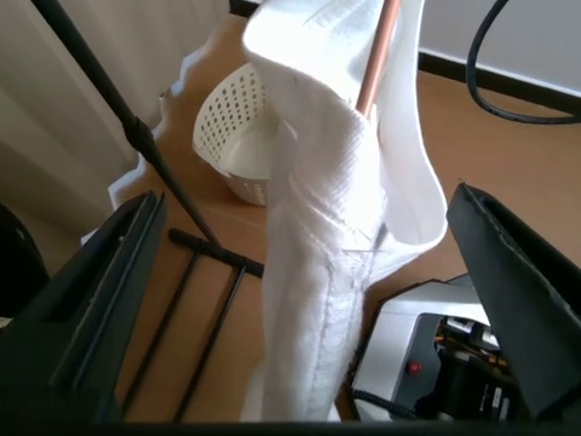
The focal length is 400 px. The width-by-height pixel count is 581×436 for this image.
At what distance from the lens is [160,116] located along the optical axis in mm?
1334

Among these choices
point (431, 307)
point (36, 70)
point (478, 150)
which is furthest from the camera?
point (478, 150)

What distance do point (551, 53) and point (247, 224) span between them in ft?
3.436

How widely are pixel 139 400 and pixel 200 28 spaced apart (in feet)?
3.914

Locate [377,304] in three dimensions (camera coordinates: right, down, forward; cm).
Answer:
(24.9, 24.9, 115.6)

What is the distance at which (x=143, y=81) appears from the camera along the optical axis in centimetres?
115.9

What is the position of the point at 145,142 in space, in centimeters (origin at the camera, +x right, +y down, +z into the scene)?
(-20.3, -10.7, 55.0)

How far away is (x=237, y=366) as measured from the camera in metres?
1.142

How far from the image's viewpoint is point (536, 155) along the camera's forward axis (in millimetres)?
1314

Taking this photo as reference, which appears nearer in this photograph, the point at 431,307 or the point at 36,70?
the point at 36,70

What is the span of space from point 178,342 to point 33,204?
0.542m

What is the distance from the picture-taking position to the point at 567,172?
1.289 metres

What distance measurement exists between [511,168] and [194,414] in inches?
48.42

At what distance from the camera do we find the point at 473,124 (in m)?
1.358

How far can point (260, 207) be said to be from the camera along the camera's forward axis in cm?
127.4

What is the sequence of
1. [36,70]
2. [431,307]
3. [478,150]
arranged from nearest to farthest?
[36,70], [431,307], [478,150]

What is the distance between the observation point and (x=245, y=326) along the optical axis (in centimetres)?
117.0

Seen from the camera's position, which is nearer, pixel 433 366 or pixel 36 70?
pixel 36 70

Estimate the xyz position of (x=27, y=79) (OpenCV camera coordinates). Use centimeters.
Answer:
(-51.1, -26.9, 74.8)

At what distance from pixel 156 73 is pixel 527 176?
1.218 m

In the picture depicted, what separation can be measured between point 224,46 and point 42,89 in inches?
31.44

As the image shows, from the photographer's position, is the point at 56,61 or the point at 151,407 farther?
the point at 151,407

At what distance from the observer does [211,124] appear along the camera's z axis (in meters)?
1.104
